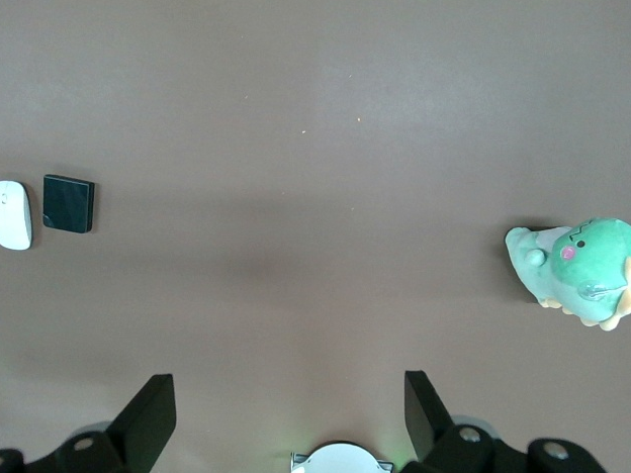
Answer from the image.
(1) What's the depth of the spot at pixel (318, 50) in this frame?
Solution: Somewhere near 55.5 cm.
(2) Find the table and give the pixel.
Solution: (289, 401)
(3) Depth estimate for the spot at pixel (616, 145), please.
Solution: Roughly 56.3 cm from the viewpoint.
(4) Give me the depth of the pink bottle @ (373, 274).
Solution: I can't answer that: there isn't a pink bottle in the photo.
